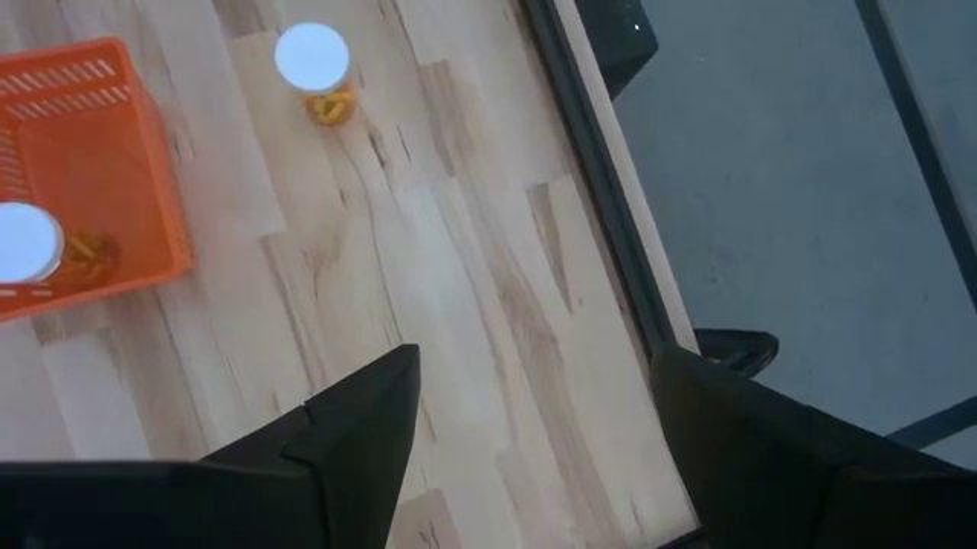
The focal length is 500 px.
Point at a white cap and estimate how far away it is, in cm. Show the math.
Location: (313, 61)
Edge pixels: (275, 57), (350, 57)
Apparent span = 350 - 275 = 75 px
Real span ≈ 4.5 cm
Distance from the camera = focal length × real span / apparent span = 500 × 4.5 / 75 = 30.0 cm
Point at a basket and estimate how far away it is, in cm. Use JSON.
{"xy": [86, 166], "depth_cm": 34.2}
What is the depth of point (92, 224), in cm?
34.0
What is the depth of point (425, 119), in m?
0.38
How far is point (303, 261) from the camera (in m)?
0.36
